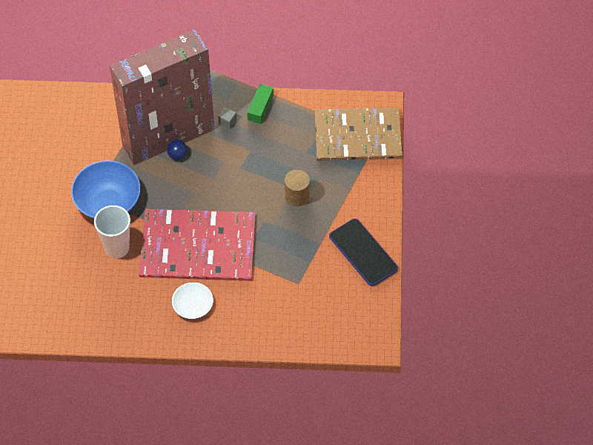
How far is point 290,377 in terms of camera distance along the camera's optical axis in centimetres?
439.7

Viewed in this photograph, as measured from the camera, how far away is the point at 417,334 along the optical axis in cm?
445.8

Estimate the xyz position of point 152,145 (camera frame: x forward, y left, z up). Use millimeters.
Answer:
(3640, 298, 159)

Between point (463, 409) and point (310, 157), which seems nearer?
point (310, 157)

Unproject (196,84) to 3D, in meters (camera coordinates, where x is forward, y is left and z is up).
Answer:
(3.545, 0.201, 0.277)

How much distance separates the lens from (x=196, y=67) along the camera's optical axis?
349.8 cm

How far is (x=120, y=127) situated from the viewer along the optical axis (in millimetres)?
3622

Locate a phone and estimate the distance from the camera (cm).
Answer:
(363, 252), 354.5 cm

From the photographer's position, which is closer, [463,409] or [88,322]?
[88,322]

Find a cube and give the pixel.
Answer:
[227,118]

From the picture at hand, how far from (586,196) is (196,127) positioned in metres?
1.404

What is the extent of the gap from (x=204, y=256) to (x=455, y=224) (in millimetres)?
1245

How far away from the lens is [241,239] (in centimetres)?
355.9

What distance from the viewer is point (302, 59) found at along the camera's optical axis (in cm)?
490.5

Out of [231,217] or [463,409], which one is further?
[463,409]

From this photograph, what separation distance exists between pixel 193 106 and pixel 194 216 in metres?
0.225

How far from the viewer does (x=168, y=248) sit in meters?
3.549

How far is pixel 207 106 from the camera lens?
3626mm

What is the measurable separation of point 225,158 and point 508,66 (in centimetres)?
145.5
